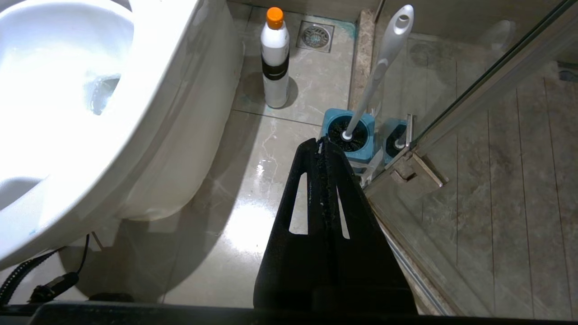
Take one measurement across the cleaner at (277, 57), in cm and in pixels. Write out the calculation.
Actual span ≈ 5.5 cm
Edges: (261, 57), (288, 57)
Span in pixels = 288 - 261 = 27 px
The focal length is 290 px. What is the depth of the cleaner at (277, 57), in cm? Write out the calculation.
Depth = focal length × actual span / span in pixels = 290 × 5.5 / 27 = 59.1 cm
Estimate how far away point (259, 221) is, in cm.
68.4
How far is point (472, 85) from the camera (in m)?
0.274
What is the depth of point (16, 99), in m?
0.457
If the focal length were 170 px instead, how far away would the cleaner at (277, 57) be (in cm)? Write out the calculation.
Depth = focal length × actual span / span in pixels = 170 × 5.5 / 27 = 34.6 cm
